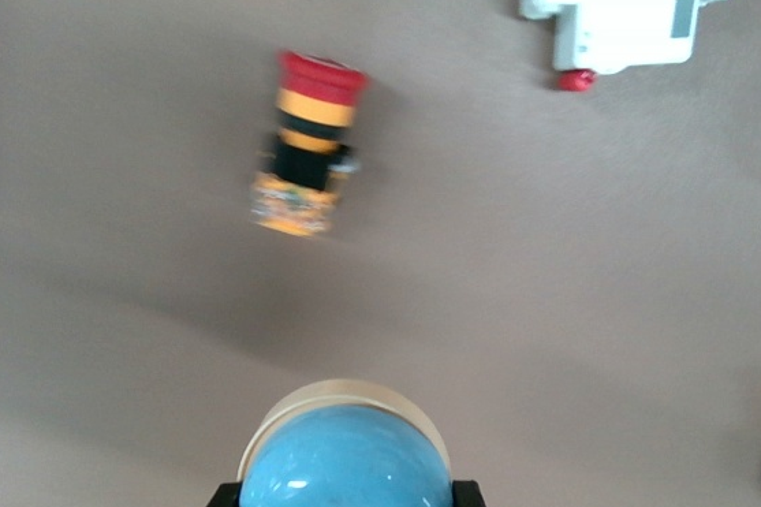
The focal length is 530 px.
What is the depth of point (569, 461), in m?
0.322
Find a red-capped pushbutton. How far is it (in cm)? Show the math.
Position in the image: (323, 79)
Endpoints: (282, 67), (360, 91)
Apparent span = √((360 − 282)² + (91 − 67)²) = 82 px
Real span ≈ 3.4 cm
Distance = focal length × real span / apparent span = 530 × 3.4 / 82 = 22.0 cm
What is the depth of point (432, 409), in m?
0.313
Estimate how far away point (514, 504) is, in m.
0.337
